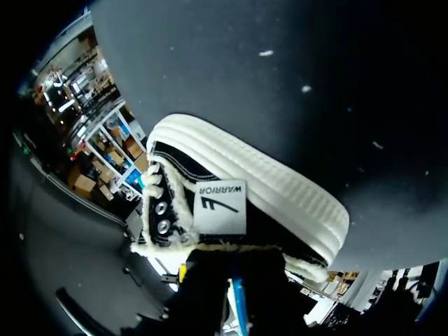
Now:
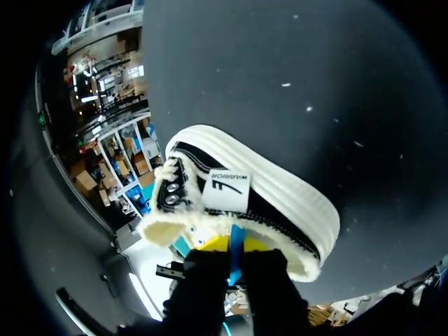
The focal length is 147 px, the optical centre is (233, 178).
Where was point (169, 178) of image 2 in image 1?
[155, 193]
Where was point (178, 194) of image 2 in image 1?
[169, 219]
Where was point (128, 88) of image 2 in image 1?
[103, 80]
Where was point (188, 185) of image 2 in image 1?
[176, 204]
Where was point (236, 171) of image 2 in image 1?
[227, 180]
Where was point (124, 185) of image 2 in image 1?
[122, 173]
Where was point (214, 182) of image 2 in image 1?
[204, 200]
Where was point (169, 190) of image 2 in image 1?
[158, 212]
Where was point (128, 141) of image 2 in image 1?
[115, 130]
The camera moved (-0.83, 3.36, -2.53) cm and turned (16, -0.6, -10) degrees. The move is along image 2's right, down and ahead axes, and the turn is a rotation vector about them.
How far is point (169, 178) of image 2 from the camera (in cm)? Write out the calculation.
Match in image 1: (155, 193)
Lens distortion: too large to triangulate
Estimated depth ≈ 13.9 cm
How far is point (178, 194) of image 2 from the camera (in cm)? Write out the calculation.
Match in image 1: (169, 219)
Lens distortion: too large to triangulate
Estimated depth ≈ 11.6 cm
